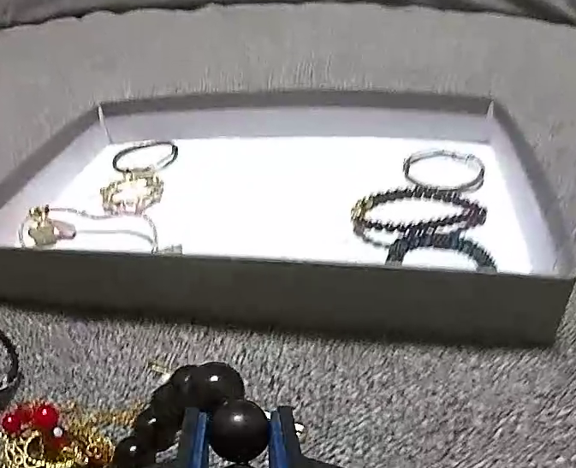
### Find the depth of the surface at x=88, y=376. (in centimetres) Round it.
20 cm

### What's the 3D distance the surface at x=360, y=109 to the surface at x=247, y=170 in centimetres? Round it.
9 cm

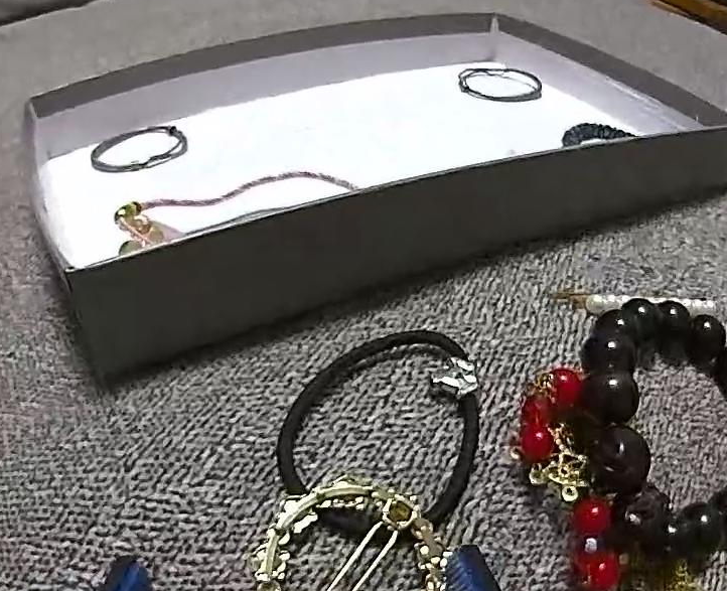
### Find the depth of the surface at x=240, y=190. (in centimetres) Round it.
24 cm

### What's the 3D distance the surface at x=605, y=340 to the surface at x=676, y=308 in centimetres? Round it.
5 cm

